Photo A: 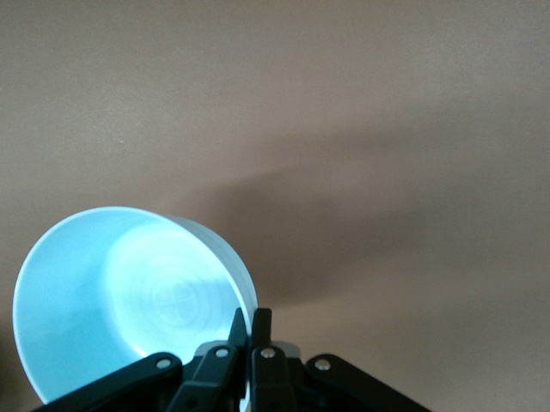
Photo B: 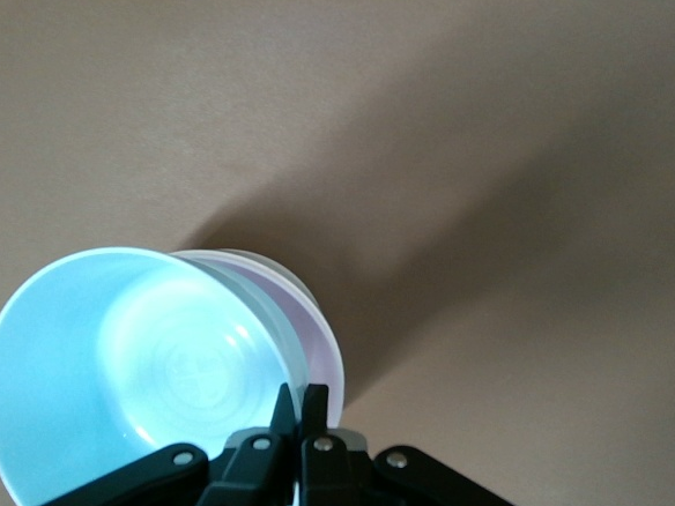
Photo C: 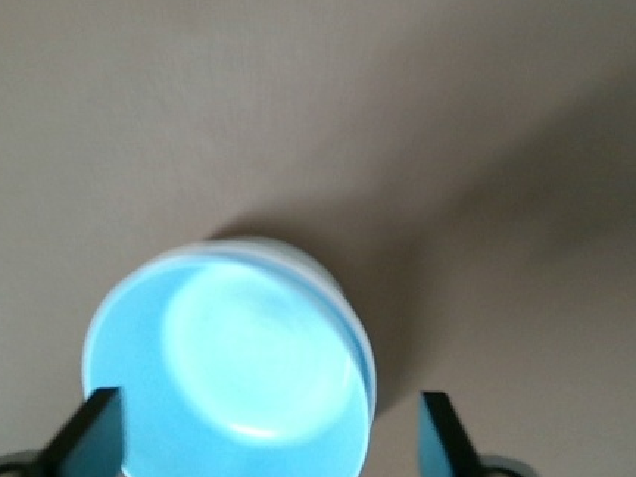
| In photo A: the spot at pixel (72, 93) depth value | 10.3 in |
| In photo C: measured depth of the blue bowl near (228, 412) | 11.1 in |
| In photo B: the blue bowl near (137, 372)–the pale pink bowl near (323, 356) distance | 3.4 in |
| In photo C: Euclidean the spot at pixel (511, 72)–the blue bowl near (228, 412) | 8.0 in |
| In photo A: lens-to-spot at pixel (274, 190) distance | 11.2 in |
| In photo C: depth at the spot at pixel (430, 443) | 5.4 in |
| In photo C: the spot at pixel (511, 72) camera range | 9.4 in |
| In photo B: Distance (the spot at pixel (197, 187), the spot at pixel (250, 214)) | 1.2 in |
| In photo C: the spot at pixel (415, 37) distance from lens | 9.4 in |
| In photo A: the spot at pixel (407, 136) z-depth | 10.8 in |
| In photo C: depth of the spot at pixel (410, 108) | 9.8 in |
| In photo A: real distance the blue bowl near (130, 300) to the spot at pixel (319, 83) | 8.2 in |
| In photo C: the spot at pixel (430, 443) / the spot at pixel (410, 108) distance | 6.1 in |
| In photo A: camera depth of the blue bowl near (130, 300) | 7.5 in |
